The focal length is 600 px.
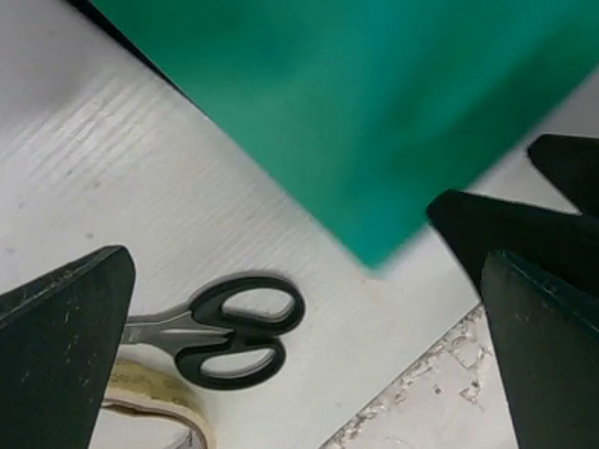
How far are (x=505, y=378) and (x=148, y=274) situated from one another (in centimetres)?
14.2

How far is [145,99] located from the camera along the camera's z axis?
19.4 centimetres

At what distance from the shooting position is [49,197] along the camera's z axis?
198 mm

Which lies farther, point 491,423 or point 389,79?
point 491,423

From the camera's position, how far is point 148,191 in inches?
8.34

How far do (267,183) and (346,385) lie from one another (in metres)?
0.139

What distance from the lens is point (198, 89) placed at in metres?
0.196

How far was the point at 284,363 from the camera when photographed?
27.6 cm

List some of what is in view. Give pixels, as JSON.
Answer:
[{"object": "folder", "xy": [381, 2]}]

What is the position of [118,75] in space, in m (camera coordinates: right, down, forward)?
(-0.057, -0.047, 0.187)

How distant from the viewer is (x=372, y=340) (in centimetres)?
30.9

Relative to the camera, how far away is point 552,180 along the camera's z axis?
27.4 centimetres

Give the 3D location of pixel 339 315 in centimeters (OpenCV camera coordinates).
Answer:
(1.9, 4.4, 28.9)

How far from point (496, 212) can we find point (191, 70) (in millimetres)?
108

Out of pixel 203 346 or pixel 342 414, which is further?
pixel 342 414

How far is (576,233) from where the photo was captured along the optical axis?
0.170 metres

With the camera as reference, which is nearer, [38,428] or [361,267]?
[38,428]

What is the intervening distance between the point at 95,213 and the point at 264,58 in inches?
3.11
